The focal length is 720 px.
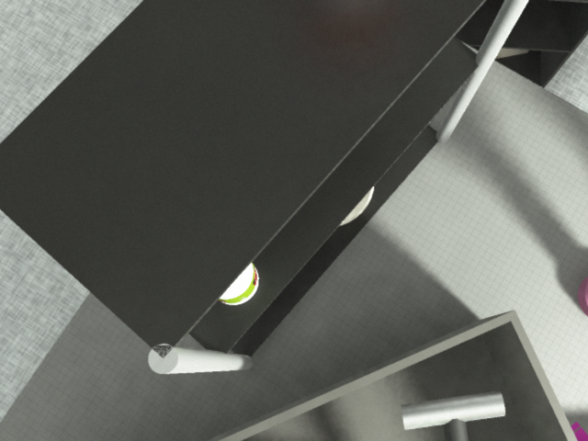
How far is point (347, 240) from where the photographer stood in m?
0.98

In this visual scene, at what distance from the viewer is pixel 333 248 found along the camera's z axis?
0.98 metres

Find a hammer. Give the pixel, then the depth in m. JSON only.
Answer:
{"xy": [453, 412], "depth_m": 0.777}

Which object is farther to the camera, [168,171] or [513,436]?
[513,436]

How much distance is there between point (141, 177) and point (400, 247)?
57.0 cm

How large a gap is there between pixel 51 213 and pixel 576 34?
127.0 centimetres

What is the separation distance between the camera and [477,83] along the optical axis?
2.594 feet

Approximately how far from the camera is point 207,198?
46.6cm

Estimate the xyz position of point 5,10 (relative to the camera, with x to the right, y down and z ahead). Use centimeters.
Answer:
(-77.6, -56.5, 198.4)

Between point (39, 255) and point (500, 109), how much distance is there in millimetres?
1273

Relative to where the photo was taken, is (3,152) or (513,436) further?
(513,436)

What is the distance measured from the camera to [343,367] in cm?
95.3

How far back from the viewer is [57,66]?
194.7cm

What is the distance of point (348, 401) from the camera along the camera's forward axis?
0.94m

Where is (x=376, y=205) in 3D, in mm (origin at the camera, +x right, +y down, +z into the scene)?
(113, -21, 987)

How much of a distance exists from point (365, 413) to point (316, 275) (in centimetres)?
19.1

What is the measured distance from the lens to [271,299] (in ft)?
2.33
